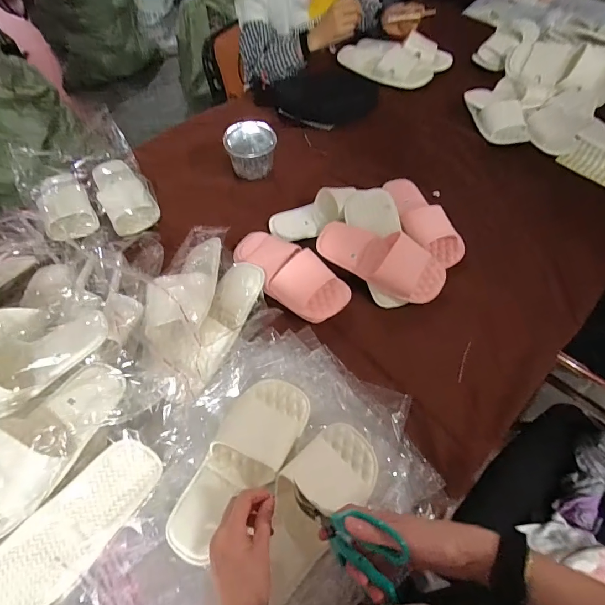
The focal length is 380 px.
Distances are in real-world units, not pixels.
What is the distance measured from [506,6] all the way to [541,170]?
1204 mm

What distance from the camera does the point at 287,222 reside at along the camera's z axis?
78.1 cm

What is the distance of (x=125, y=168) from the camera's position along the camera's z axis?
84.6 centimetres

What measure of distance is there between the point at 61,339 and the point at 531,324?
735mm

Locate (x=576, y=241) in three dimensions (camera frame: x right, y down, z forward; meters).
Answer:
(0.575, -0.128, 0.795)

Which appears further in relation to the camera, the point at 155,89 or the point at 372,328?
the point at 155,89

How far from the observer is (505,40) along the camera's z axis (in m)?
1.08

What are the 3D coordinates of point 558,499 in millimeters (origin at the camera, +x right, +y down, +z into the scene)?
(542, 418, 803)

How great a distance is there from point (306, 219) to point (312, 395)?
1.222 feet

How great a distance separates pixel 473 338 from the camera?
64.2cm

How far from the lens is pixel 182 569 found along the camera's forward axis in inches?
18.76

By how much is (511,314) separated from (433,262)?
0.16m

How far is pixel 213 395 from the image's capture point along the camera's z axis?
1.872ft

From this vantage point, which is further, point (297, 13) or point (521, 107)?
point (297, 13)

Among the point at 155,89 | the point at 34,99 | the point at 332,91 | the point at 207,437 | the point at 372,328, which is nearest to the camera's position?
the point at 207,437

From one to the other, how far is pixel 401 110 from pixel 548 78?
1.269 feet

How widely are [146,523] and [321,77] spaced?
3.609ft

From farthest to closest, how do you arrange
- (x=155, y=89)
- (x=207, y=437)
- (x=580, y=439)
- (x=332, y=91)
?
(x=155, y=89), (x=332, y=91), (x=580, y=439), (x=207, y=437)

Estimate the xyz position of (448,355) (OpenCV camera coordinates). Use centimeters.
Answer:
(24.4, 8.9, 63.4)

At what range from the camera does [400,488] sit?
0.52 meters

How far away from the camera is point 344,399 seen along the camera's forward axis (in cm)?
57.7

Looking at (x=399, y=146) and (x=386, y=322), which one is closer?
(x=386, y=322)

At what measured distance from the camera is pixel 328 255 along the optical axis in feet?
2.29
